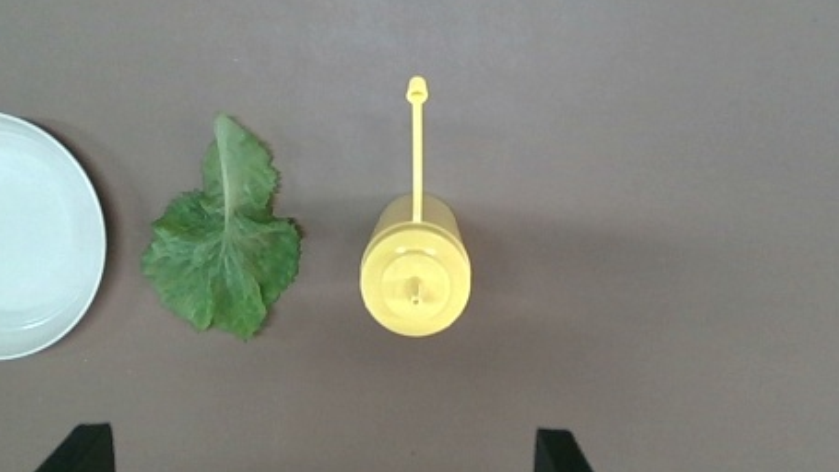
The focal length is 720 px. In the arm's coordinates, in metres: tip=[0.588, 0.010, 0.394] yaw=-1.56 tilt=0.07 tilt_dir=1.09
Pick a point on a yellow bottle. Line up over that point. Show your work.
Yellow bottle: pixel (417, 271)
Spot straight below the gripper: (383, 261)
Error right in the image: about 0.019 m
Error up in the image: about -0.004 m
Image right, in the arm's axes = (cos(yaw), sin(yaw)) = (cos(-1.56), sin(-1.56)) = (0.011, -1.000)
Image up, in the arm's axes = (-sin(yaw), cos(yaw)) = (1.000, 0.011)
Move = error right * image right + error up * image up = 0.019 * (0.011, -1.000) + (-0.004) * (1.000, 0.011) = (-0.004, -0.019) m
Goal = tip + move = (0.588, 0.010) + (-0.004, -0.019) = (0.584, -0.009) m
Length of the move = sqrt((-0.004)^2 + (-0.019)^2) = 0.019 m
Lined up already (within 0.02 m)? 0.019 < 0.02, so yes
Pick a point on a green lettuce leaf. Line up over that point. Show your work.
Green lettuce leaf: pixel (220, 259)
Spot straight below the gripper: (383, 261)
Error right in the image: about -0.133 m
Error up in the image: about -0.026 m
Image right, in the arm's axes = (cos(yaw), sin(yaw)) = (cos(-1.56), sin(-1.56)) = (0.011, -1.000)
Image up, in the arm's axes = (-sin(yaw), cos(yaw)) = (1.000, 0.011)
Move = error right * image right + error up * image up = -0.133 * (0.011, -1.000) + (-0.026) * (1.000, 0.011) = (-0.027, 0.133) m
Goal = tip + move = (0.588, 0.010) + (-0.027, 0.133) = (0.561, 0.143) m
Length of the move = sqrt((-0.027)^2 + 0.133^2) = 0.136 m
Lined up already (within 0.02 m)? 0.136 >= 0.02, so no
